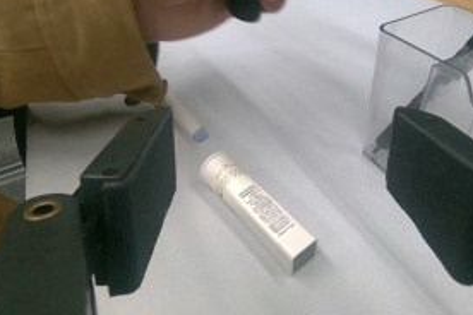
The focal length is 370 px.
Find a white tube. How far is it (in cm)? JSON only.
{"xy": [257, 208], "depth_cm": 22.0}
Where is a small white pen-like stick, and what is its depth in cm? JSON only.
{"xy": [185, 124], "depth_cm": 30.5}
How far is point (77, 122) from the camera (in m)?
0.331
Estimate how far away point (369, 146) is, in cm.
26.8
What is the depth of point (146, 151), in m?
0.076
